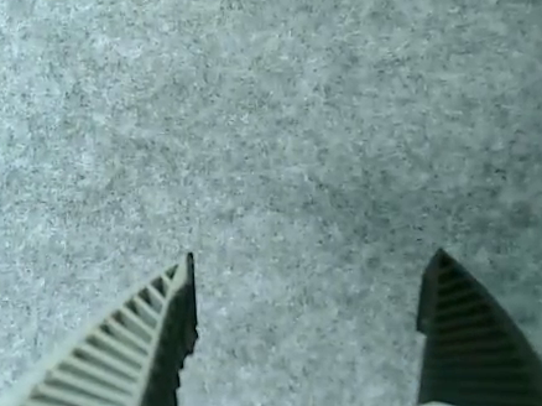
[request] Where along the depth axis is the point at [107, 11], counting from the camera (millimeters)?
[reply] 195 millimeters
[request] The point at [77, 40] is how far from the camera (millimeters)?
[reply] 198 millimeters
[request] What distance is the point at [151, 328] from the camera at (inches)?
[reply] 3.9 inches
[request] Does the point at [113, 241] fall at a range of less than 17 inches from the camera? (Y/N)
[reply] Y
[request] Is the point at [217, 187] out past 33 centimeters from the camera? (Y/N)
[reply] N
